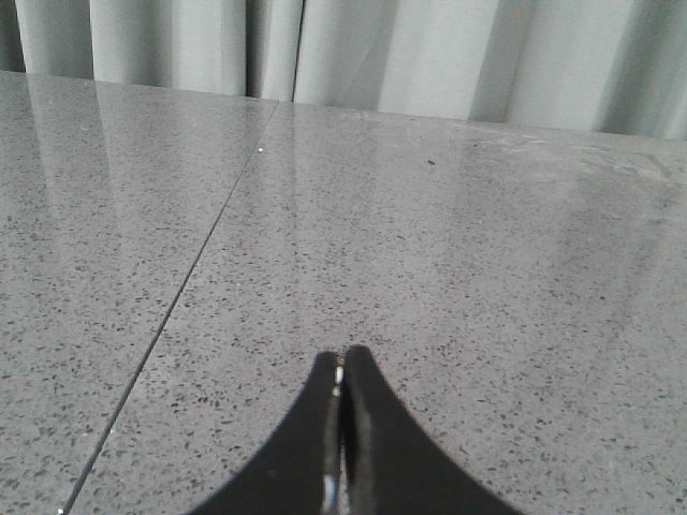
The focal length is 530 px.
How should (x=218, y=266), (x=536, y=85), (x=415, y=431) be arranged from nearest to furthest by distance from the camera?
(x=415, y=431), (x=218, y=266), (x=536, y=85)

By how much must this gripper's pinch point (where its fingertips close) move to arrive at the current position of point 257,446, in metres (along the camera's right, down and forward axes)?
(-0.033, 0.041, 0.075)

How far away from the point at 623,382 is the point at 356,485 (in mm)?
209

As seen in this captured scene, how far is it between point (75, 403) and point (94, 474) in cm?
3.5

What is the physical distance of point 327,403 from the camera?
0.088 metres

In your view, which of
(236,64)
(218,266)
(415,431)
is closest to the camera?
(415,431)

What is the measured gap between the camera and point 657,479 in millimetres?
197

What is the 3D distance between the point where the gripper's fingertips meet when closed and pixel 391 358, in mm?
129

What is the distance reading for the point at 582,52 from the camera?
2.198ft

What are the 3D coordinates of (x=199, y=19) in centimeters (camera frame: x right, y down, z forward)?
(-16.8, -26.8, 63.3)

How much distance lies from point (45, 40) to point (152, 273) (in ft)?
1.718

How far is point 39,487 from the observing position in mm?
169

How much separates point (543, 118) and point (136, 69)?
0.535 metres

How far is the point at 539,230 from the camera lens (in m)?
0.392

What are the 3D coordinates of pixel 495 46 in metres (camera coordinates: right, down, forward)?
(0.192, -0.245, 0.658)

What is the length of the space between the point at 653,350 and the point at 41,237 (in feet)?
1.106

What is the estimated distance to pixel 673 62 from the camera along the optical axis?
2.230ft

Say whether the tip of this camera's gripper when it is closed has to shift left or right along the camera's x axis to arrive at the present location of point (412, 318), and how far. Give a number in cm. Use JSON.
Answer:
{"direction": "right", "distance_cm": 3.5}

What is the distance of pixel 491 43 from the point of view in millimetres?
651

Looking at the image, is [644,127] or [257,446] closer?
[257,446]

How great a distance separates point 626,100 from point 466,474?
0.769 meters

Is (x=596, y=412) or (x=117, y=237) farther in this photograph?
(x=117, y=237)

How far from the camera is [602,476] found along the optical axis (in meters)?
0.195

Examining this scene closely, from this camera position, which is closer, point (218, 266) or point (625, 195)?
point (218, 266)

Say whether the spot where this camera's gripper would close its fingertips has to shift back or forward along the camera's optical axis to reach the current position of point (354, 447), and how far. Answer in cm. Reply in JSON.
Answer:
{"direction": "back", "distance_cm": 3.0}

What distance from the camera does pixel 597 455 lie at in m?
0.204

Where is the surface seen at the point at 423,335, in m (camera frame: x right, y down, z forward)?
(0.041, 0.045, 0.261)
